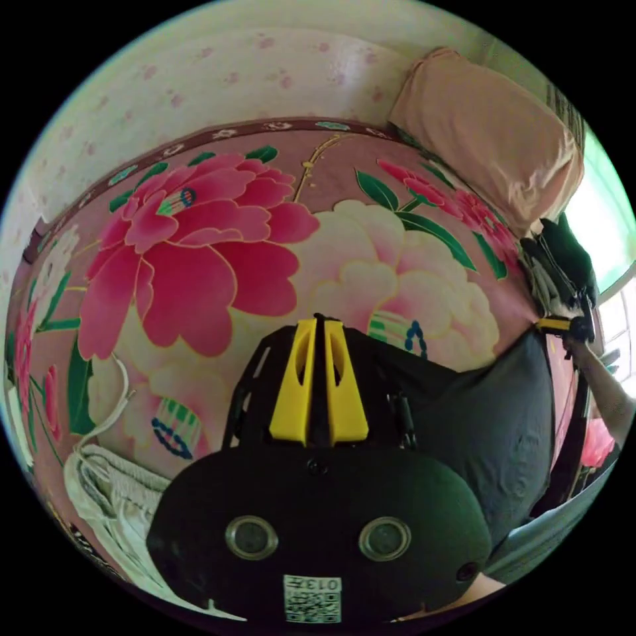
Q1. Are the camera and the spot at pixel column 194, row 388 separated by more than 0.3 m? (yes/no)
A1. No.

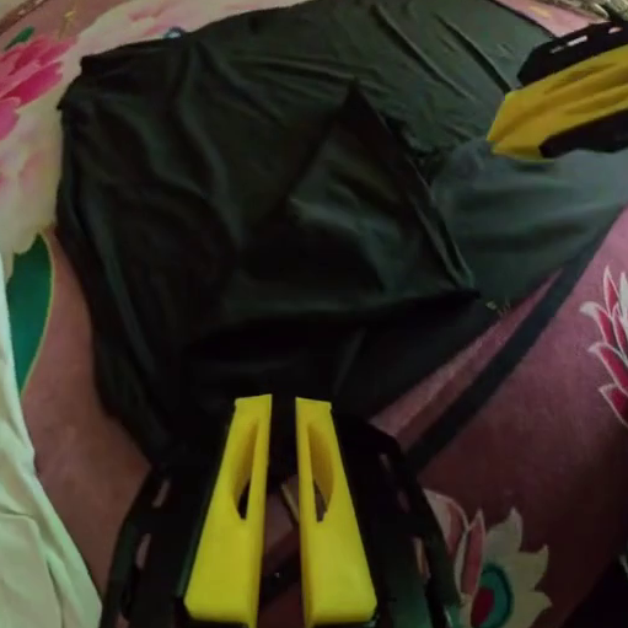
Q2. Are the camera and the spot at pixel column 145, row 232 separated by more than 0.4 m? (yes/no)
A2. No.

